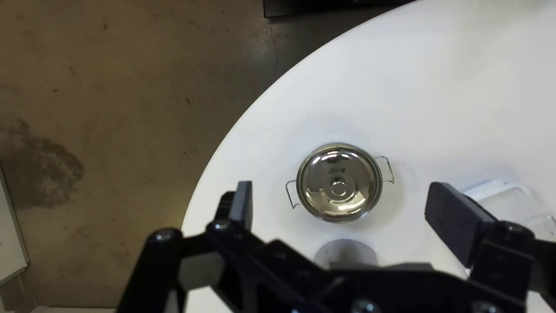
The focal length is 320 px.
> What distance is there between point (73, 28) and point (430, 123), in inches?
58.1
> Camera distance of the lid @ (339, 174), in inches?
13.5
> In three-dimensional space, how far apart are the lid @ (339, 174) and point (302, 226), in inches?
4.7
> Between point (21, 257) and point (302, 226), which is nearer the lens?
point (302, 226)
